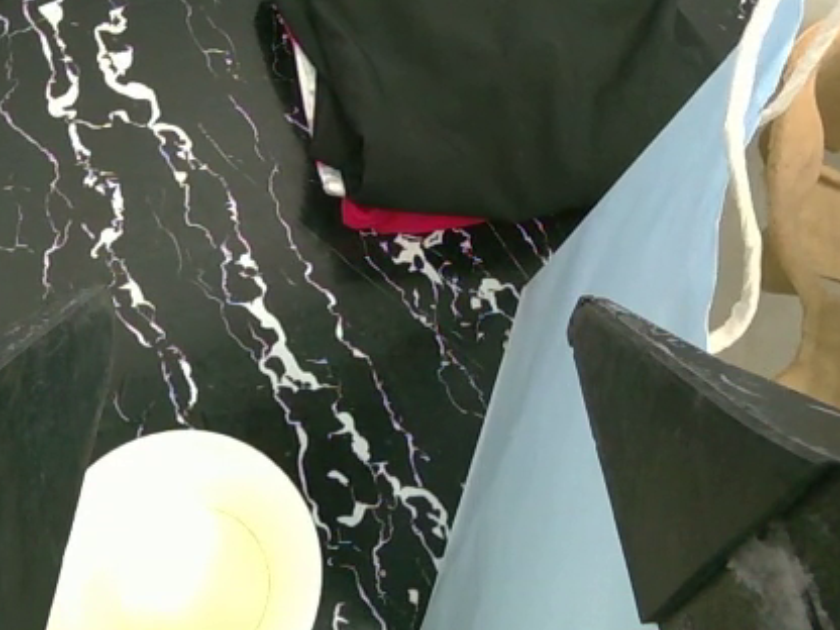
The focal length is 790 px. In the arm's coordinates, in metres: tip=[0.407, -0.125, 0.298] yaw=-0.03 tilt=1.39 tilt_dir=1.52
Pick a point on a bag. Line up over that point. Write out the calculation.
Bag: at (532, 612)
Where the gripper would land: (281, 537)
Error right in the image ≈ 0.072 m
Error up in the image ≈ -0.043 m
Image right, in the arm's axes = (cos(yaw), sin(yaw)) = (cos(-0.03), sin(-0.03)) = (1.000, -0.030)
Image up, in the arm's axes = (-sin(yaw), cos(yaw)) = (0.030, 1.000)
Move = error right · image right + error up · image up = 0.072 · (1.000, -0.030) + (-0.043) · (0.030, 1.000) = (0.071, -0.045) m
Goal = tip + move = (0.407, -0.125) + (0.071, -0.045) = (0.478, -0.170) m
Length of the move = √(0.071² + (-0.045)²) = 0.084 m
Lined up to begin with (within 0.02 m)? 0.084 ≥ 0.02, so no
